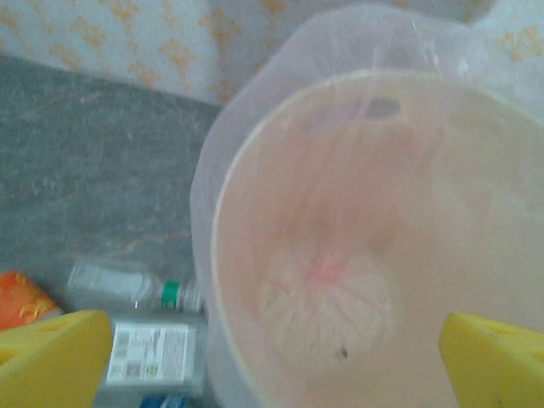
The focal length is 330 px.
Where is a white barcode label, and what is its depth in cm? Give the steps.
Position in the image: (150, 353)
Opposite edges: (150, 325), (150, 383)
Size in the image = 383 - 325 = 58 px
Real size ~ 6.2 cm
Depth = focal length * real size / size in the image = 330 * 6.2 / 58 = 35.3 cm
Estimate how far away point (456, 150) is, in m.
0.301
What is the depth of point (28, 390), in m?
0.065
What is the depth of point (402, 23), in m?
0.226
